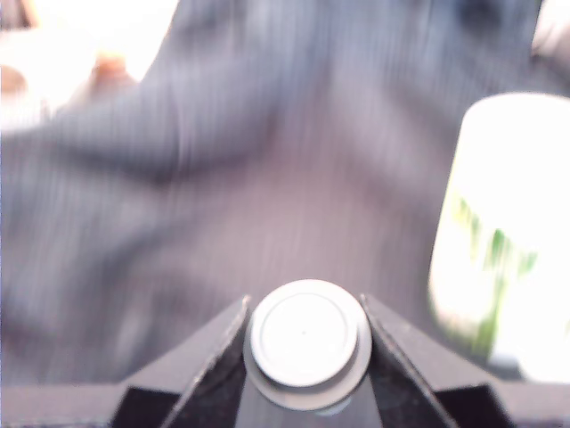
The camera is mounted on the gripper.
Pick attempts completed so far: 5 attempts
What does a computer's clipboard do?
It temporarily holds copied or cut data so that it can be pasted elsewhere.
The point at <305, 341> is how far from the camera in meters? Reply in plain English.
From where the picture was taken, the point at <305, 341> is about 0.105 meters away.
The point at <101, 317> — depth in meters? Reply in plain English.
The depth of the point at <101, 317> is 0.238 meters.
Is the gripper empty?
No
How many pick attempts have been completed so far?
5 attempts
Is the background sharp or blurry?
Blurry
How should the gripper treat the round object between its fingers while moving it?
Hold it firmly but gently
